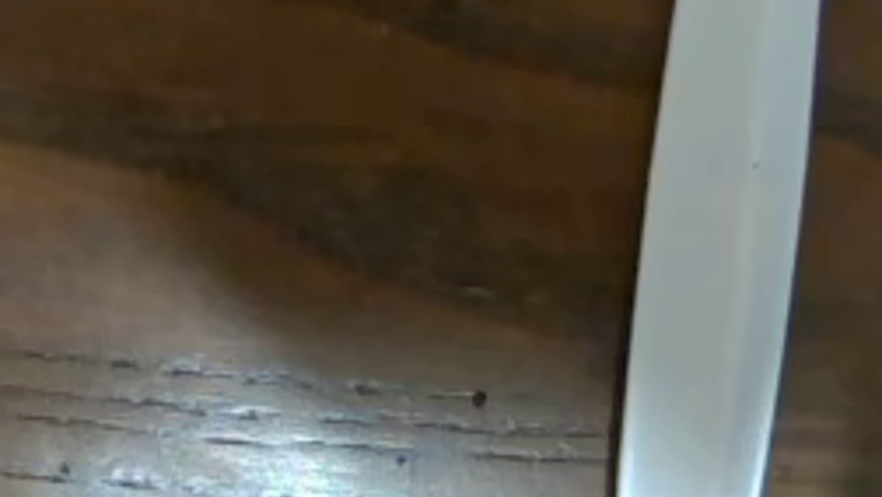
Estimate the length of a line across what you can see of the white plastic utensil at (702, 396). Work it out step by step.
Real size ≈ 1.1 cm
Opposite edges: (627, 387), (770, 405)
Size in the image = √((770 − 627)² + (405 − 387)²) = 144 px
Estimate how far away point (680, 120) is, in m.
0.081
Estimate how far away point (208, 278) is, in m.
0.087
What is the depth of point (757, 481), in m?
0.092
